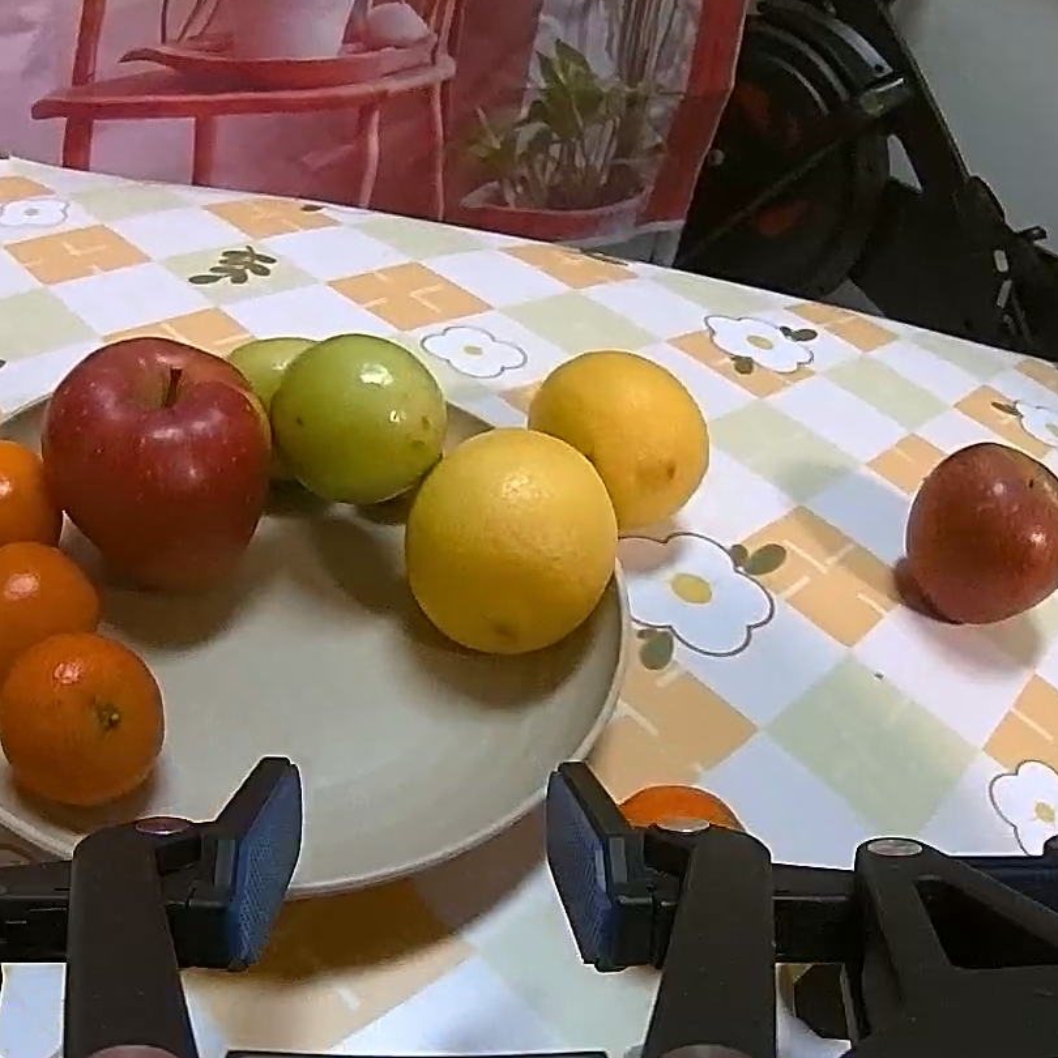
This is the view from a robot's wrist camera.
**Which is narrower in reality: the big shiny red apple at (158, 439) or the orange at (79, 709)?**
the orange

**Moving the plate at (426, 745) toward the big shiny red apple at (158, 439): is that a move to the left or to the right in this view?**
left

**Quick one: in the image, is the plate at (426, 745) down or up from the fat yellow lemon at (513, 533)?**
down

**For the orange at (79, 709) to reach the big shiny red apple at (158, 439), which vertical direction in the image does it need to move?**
up

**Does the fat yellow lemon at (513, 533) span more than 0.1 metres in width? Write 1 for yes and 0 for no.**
0

